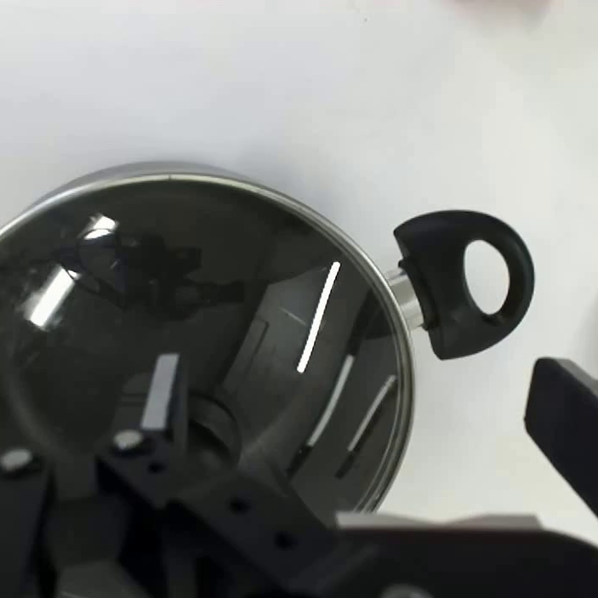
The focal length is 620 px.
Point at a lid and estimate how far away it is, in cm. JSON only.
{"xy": [163, 262], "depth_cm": 32.9}
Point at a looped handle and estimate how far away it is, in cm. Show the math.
Pixel: (435, 236)
Opposite edges: (446, 211), (496, 342)
Apparent size = √((496 - 446)² + (342 - 211)²) = 140 px
Actual size ≈ 7.1 cm
Distance from the camera = focal length × actual size / apparent size = 620 × 7.1 / 140 = 31.4 cm
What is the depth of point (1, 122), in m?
0.358
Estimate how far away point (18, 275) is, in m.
0.298
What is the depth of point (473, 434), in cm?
46.3
